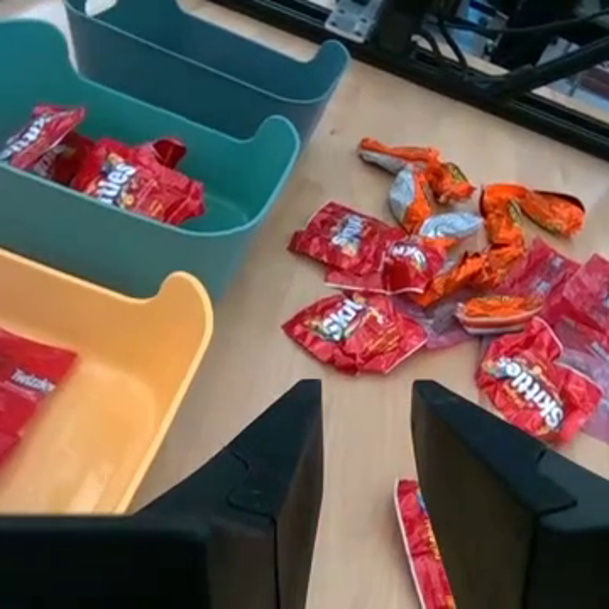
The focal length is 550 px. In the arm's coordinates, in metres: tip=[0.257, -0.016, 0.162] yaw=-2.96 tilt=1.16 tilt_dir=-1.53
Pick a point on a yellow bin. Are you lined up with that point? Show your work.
Yellow bin: at (161, 362)
Where the gripper would land if lowered vertically: below the image
Offset right in the image ~ -0.053 m
Offset up in the image ~ 0.106 m
Image right, in the arm's axes = (cos(yaw), sin(yaw)) = (cos(-2.96), sin(-2.96)) = (-0.984, -0.181)
Image up, in the arm's axes = (-sin(yaw), cos(yaw)) = (0.181, -0.984)
Move = offset right * image right + offset up * image up = -0.053 * (-0.984, -0.181) + 0.106 * (0.181, -0.984) = (0.071, -0.095) m
New position = tip + move = (0.257, -0.016) + (0.071, -0.095) = (0.328, -0.111) m
Distance to move = sqrt(0.071**2 + (-0.095)**2) = 0.119 m
Lined up (within 0.02 m)? 0.119 >= 0.02, so no
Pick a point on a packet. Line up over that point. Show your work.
Packet: at (415, 540)
Where the gripper would land if lowered vertically: below the image
Offset right in the image ~ 0.083 m
Offset up in the image ~ 0.045 m
Image right, in the arm's axes = (cos(yaw), sin(yaw)) = (cos(-2.96), sin(-2.96)) = (-0.984, -0.181)
Image up, in the arm's axes = (-sin(yaw), cos(yaw)) = (0.181, -0.984)
Move = offset right * image right + offset up * image up = 0.083 * (-0.984, -0.181) + 0.045 * (0.181, -0.984) = (-0.074, -0.059) m
New position = tip + move = (0.257, -0.016) + (-0.074, -0.059) = (0.183, -0.075) m
Distance to move = sqrt((-0.074)**2 + (-0.059)**2) = 0.095 m
Lined up already (within 0.02 m)? 0.095 >= 0.02, so no
